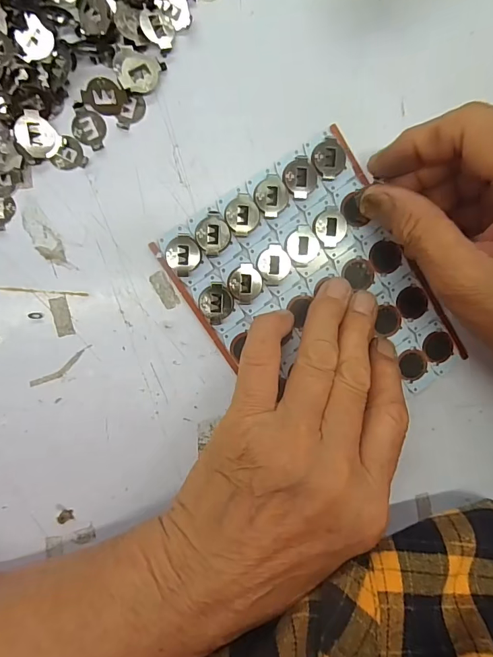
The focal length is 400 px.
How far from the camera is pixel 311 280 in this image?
218mm

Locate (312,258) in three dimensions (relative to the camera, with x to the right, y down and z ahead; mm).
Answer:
(36, -37, 215)

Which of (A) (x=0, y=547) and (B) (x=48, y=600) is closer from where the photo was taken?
(B) (x=48, y=600)

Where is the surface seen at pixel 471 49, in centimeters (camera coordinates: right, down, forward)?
(12.1, -15.0, 21.6)

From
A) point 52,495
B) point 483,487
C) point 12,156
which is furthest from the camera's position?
point 483,487

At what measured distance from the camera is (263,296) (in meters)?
0.22

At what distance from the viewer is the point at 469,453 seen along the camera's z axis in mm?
242

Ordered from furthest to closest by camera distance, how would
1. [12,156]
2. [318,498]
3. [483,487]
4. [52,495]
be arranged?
[483,487] > [52,495] > [12,156] > [318,498]

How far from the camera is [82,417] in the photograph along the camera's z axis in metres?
0.22

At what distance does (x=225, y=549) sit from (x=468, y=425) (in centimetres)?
16.4

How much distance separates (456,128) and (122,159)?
0.15 metres

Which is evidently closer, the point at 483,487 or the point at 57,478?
the point at 57,478

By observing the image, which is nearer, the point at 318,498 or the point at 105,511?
the point at 318,498

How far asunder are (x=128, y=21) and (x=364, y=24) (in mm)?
119

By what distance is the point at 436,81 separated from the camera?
21.6 centimetres

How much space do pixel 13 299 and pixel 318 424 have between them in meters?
0.16

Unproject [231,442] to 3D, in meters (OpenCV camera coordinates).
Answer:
(-0.006, 0.047, 0.167)

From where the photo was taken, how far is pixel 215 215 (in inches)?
8.07

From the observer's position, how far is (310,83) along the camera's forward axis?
209mm

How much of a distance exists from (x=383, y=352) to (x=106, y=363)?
148 mm

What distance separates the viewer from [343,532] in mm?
158

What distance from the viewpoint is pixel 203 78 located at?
204 mm

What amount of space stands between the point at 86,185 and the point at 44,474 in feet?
0.51
